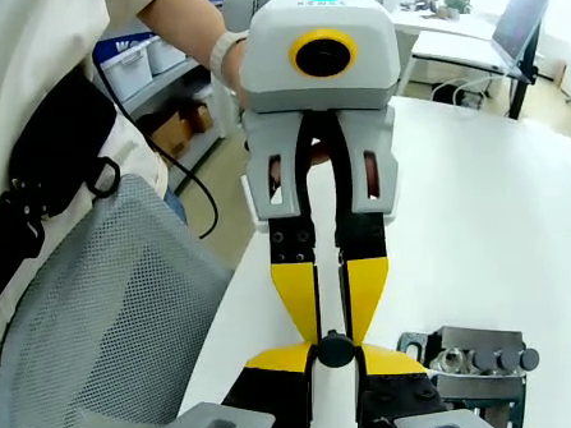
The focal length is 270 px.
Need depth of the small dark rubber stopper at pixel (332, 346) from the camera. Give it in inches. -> 4.6 inches
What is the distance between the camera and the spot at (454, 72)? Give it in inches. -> 67.5 inches
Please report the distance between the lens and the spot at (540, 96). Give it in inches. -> 73.4 inches
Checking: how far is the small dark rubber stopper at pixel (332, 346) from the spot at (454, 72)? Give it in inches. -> 96.3 inches
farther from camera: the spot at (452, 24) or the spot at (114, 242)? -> The spot at (452, 24)
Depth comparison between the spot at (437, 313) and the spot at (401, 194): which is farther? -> The spot at (401, 194)
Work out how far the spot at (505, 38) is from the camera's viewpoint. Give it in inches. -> 16.3 inches
